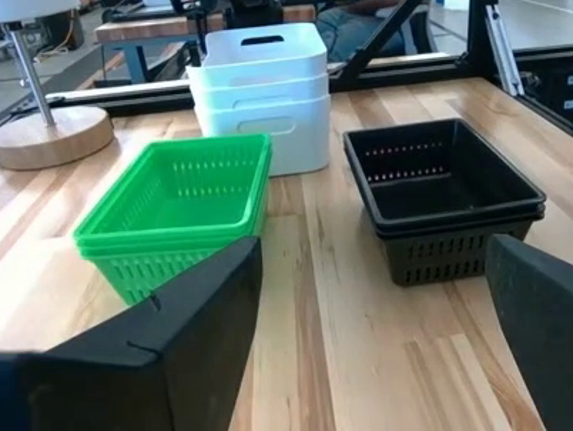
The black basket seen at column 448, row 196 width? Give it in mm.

About 117 millimeters.

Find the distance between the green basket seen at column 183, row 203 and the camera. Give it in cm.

It's 43.1 centimeters away.

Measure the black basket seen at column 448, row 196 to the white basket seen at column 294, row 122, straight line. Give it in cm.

Around 17.0 centimeters, point to point.

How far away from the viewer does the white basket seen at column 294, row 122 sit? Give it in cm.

Looks like 47.0 centimeters.

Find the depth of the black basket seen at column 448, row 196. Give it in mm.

It's roughly 433 millimeters from the lens.

